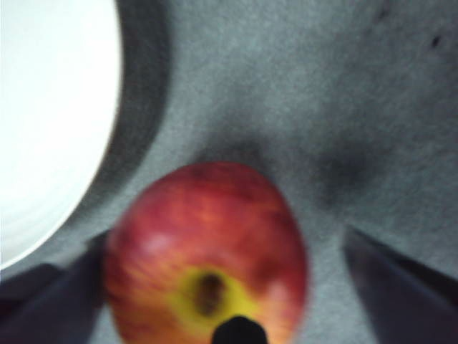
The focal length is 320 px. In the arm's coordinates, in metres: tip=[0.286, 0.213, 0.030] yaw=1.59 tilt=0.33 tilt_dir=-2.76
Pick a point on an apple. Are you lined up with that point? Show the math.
Apple: at (205, 250)
Spot straight below the gripper: (234, 233)
Gap right in the image ≈ -0.004 m
Gap up in the image ≈ 0.006 m (as if seen from straight overhead; perspective puts the point's pixel below the landing spot)
Image right, in the arm's axes = (cos(yaw), sin(yaw)) = (cos(1.59), sin(1.59)) = (-0.019, 1.000)
Image up, in the arm's axes = (-sin(yaw), cos(yaw)) = (-1.000, -0.019)
Move = gap right × image right + gap up × image up = -0.004 × (-0.019, 1.000) + 0.006 × (-1.000, -0.019) = (-0.006, -0.004) m
New position = tip + move = (0.286, 0.213) + (-0.006, -0.004) = (0.280, 0.209) m
Distance to move = √((-0.006)² + (-0.004)²) = 0.007 m
Lined up (within 0.02 m)? 0.007 < 0.02, so yes
